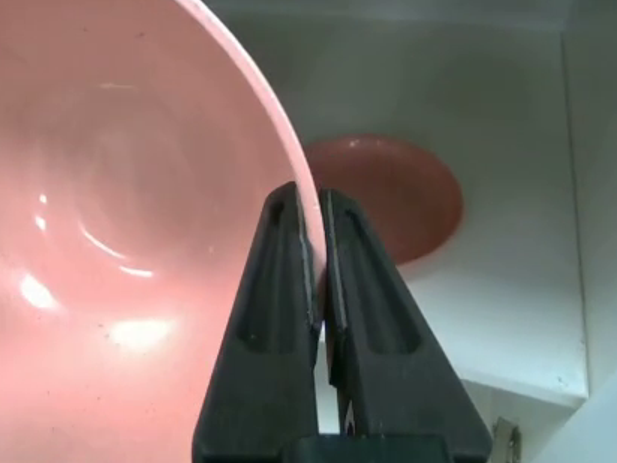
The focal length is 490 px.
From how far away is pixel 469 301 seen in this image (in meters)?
0.388

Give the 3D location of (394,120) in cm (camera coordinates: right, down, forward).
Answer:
(9.9, -12.8, 57.0)

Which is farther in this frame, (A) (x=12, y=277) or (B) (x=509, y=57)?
(B) (x=509, y=57)

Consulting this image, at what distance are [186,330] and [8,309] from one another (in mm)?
66

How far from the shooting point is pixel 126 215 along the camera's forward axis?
17.5 cm

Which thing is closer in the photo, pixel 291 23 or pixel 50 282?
pixel 50 282

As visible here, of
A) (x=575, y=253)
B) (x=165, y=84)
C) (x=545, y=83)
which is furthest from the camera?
(x=545, y=83)

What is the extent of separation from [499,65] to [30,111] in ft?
1.998

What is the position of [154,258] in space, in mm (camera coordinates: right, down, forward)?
(-57, 10, 178)

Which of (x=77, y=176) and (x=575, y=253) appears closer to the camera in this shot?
(x=77, y=176)

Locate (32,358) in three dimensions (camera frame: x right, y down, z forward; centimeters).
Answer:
(-9.8, 4.5, 16.7)

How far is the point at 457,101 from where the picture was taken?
589 mm

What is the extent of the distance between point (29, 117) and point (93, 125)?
2.2cm

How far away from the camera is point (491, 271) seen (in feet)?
1.340

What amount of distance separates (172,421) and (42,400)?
0.154ft

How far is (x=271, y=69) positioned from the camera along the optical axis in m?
0.642

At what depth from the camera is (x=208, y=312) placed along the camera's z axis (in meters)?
0.168

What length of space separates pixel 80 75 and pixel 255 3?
0.633 metres

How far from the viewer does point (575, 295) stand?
1.271ft

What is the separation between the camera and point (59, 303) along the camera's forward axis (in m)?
0.177

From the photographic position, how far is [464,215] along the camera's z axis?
45.5cm

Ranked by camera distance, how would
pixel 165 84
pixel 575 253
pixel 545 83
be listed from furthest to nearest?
pixel 545 83, pixel 575 253, pixel 165 84

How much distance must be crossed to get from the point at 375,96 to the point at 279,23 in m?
0.214
